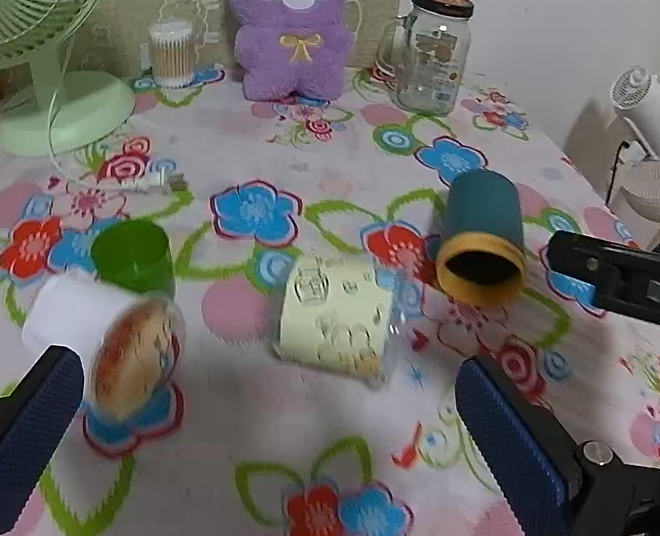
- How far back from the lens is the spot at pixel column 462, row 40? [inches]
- 17.3 in.
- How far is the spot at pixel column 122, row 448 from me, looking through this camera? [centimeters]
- 22.1 cm.
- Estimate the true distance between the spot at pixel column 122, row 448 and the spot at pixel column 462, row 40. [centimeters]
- 49.5 cm.
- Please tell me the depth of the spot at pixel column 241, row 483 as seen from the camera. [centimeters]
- 22.2 cm.
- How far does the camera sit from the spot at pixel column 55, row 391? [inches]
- 3.5 in.
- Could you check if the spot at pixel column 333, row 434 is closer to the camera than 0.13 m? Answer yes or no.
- No.
